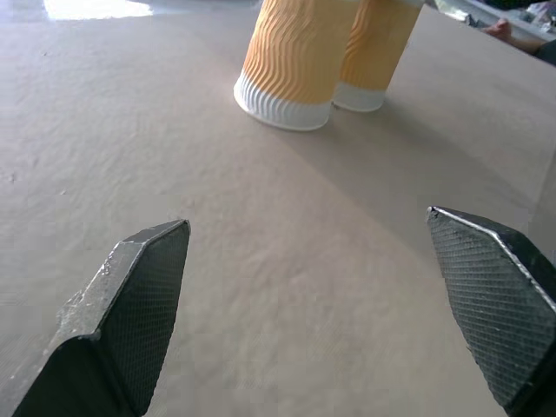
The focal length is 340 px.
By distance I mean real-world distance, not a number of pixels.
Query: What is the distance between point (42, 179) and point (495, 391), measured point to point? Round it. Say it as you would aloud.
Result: eighteen centimetres
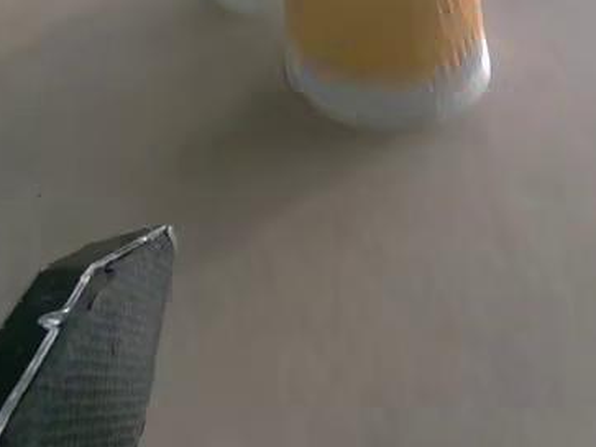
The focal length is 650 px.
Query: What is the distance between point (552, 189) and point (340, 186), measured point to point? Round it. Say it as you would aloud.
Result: six centimetres
